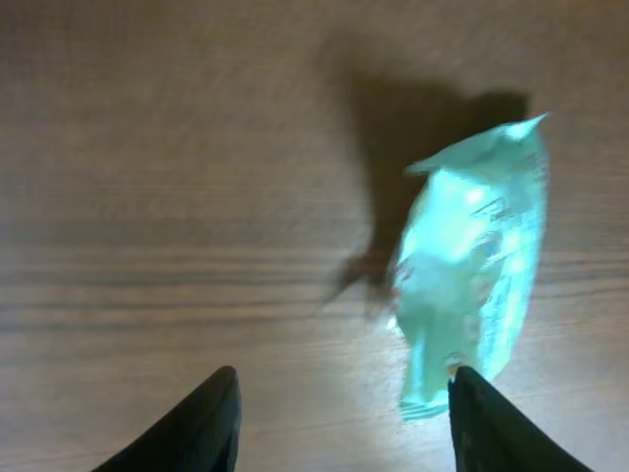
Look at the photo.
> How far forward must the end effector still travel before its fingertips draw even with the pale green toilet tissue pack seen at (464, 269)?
2.5 inches.
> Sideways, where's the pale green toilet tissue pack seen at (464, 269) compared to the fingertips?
Right: 1.8 inches.
